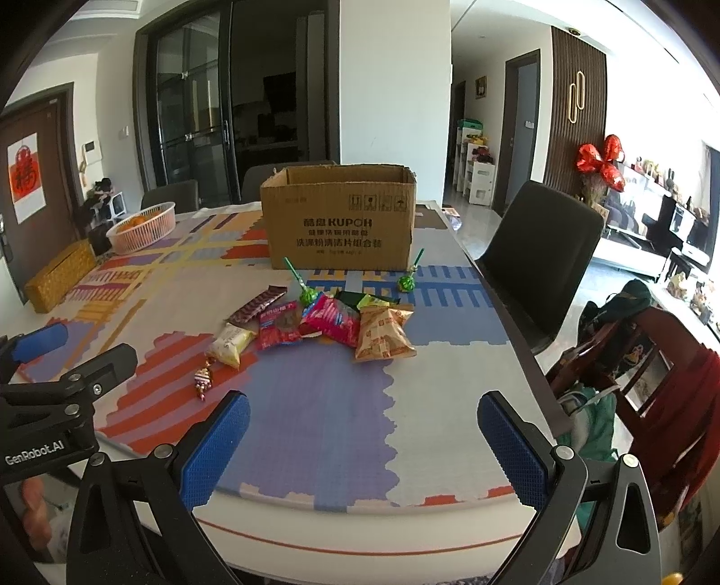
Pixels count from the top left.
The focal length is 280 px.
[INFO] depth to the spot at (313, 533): 0.158 m
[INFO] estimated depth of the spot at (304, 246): 0.429 m
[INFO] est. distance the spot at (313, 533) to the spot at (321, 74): 1.869 m
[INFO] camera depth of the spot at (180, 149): 1.441 m
